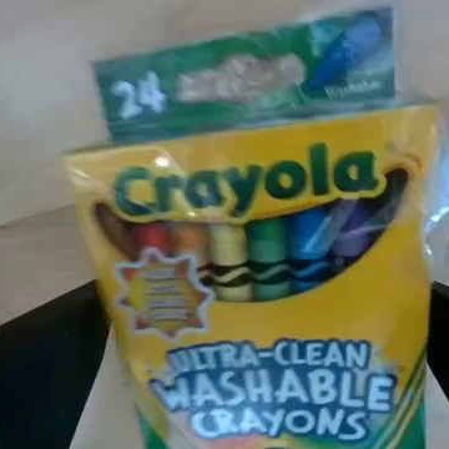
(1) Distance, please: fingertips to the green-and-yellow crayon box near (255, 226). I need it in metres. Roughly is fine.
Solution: Around 0.04 metres, I'd say.
